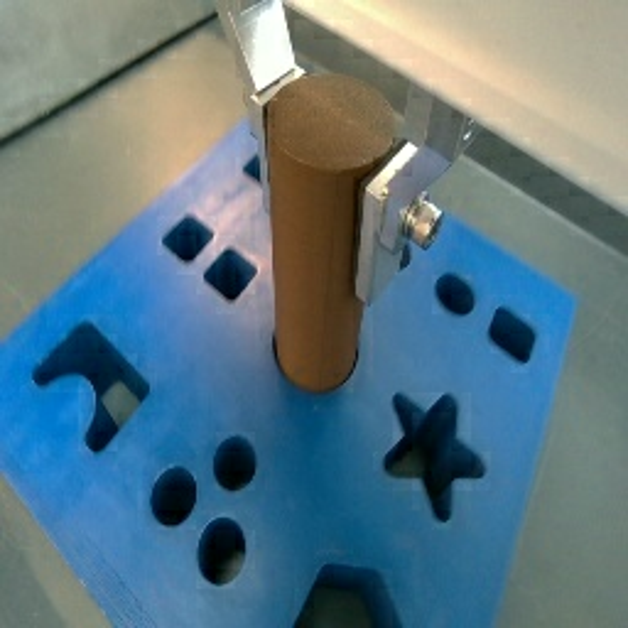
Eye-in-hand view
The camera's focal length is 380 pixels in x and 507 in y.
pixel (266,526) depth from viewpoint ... 152mm.
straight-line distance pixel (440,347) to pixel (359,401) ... 50mm.
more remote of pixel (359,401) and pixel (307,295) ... Pixel (359,401).
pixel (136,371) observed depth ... 179mm.
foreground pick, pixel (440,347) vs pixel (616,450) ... Pixel (440,347).
